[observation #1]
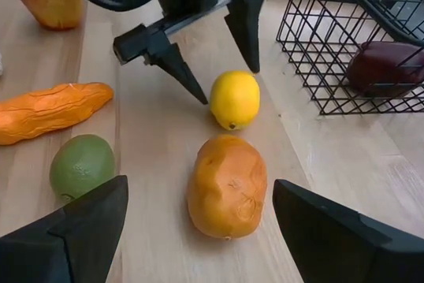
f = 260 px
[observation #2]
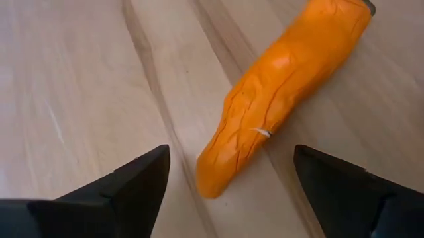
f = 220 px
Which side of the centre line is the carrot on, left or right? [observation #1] left
